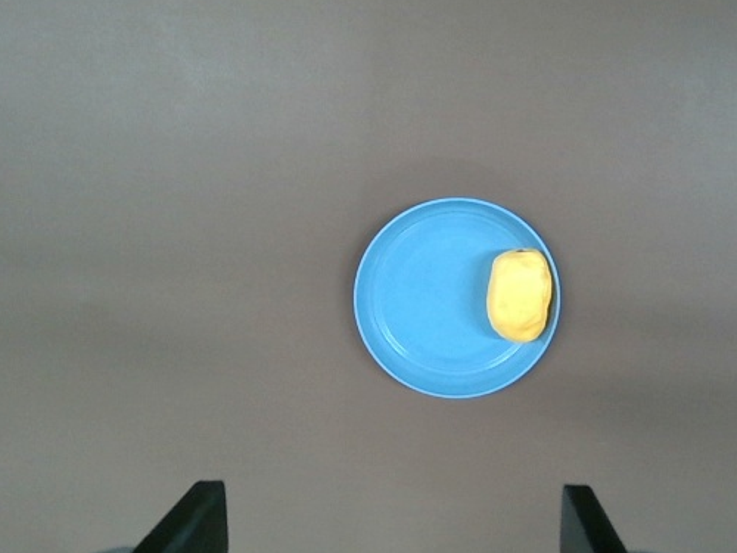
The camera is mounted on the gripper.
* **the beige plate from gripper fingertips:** not visible
